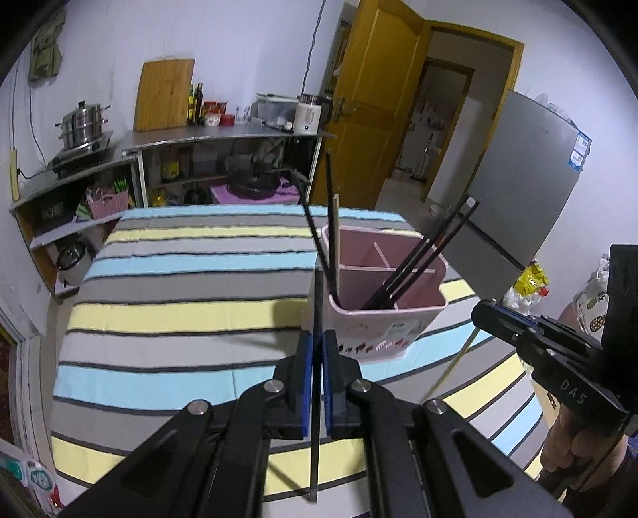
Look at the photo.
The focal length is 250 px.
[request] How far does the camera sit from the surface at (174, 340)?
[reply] 25.9 cm.
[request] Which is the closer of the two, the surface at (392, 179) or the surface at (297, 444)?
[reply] The surface at (297, 444).
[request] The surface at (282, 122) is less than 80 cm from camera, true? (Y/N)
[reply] N.
